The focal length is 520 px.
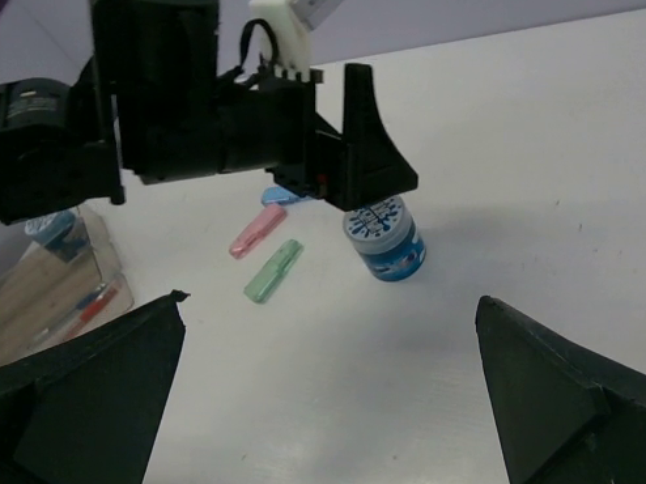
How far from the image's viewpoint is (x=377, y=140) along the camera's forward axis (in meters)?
0.369

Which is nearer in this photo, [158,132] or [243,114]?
[158,132]

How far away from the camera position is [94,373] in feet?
0.334

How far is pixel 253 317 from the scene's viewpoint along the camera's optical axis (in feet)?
1.871

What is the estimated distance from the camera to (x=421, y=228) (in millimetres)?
542

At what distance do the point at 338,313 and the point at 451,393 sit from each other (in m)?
0.146

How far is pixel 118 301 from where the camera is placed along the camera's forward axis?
2.230ft

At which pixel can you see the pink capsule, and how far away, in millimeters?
(258, 232), 633 millimeters

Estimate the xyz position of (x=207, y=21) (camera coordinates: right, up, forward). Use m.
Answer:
(-0.064, 0.122, 0.285)

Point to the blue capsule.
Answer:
[288,199]

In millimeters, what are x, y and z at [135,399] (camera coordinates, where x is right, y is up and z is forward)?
(-43, -36, 120)

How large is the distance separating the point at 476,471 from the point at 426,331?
0.128 meters

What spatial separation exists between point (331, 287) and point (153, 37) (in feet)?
1.069

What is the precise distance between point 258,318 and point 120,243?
0.304 m

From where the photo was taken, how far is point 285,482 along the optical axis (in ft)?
1.464

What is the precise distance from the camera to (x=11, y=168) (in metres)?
0.286

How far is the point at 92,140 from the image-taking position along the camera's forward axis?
0.299 m

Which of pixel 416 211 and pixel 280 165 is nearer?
pixel 280 165

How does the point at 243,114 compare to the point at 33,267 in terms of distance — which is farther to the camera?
the point at 33,267
